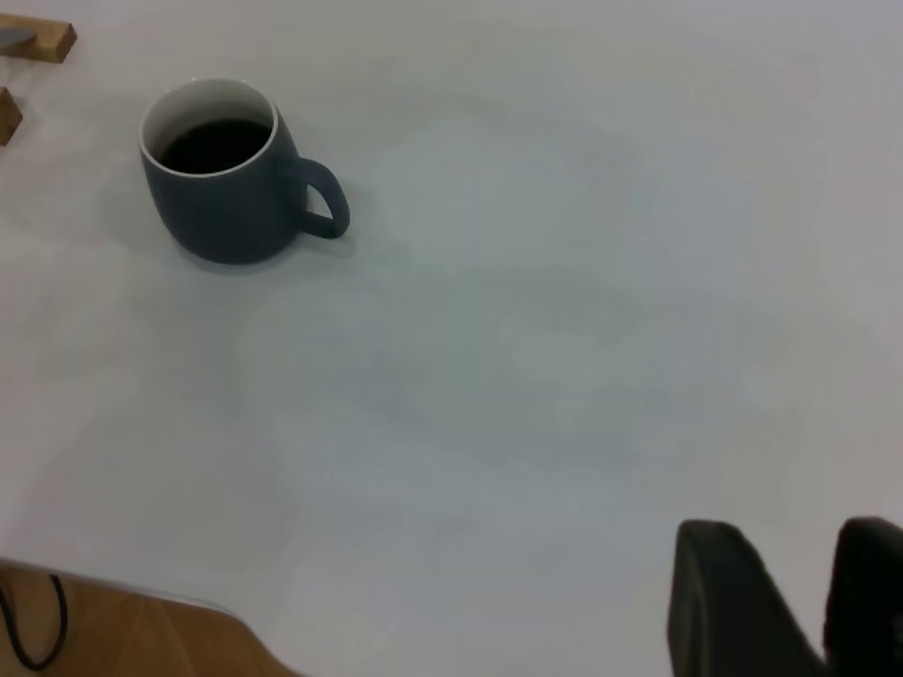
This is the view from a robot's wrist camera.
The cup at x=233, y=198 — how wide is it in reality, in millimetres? Maybe 91 mm.
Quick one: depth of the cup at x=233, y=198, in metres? The depth is 0.524 m.
